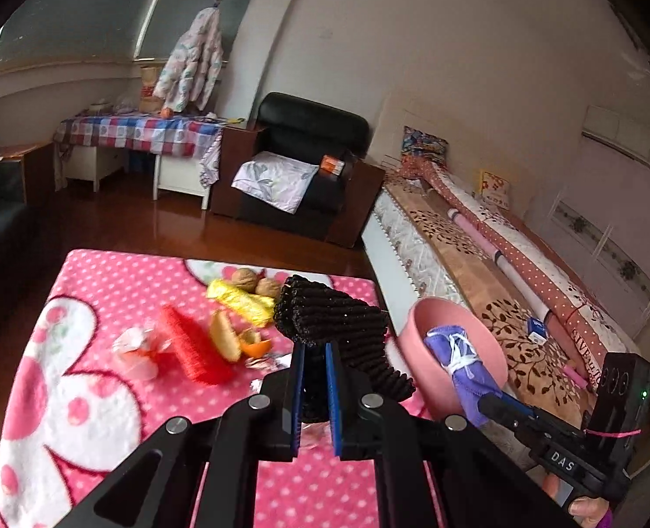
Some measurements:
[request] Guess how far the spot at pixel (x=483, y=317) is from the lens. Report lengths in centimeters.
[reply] About 60.8 centimeters from the camera.
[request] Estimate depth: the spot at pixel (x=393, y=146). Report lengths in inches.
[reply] The depth is 73.7 inches.
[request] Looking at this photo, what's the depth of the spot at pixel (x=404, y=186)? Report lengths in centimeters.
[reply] It's 148.3 centimeters away.
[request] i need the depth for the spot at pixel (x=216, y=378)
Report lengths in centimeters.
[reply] Maybe 23.6 centimeters.
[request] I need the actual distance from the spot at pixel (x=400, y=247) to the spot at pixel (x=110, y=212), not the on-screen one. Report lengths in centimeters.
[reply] About 164.8 centimeters.
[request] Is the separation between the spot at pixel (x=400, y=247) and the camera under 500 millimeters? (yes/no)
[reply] No.
